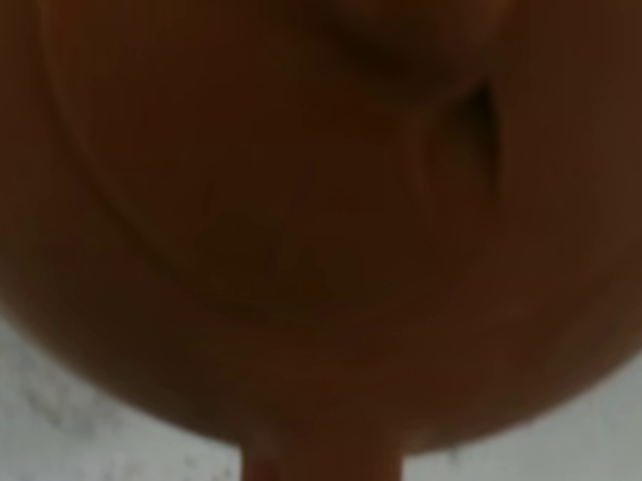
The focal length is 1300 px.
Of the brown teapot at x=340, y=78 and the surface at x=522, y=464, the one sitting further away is the surface at x=522, y=464.
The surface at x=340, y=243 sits 10.1 centimeters from the camera.
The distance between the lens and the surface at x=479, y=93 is 10.1 centimeters.
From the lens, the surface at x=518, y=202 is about 10.3 centimeters away.
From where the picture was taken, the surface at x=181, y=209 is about 10.1 centimeters away.
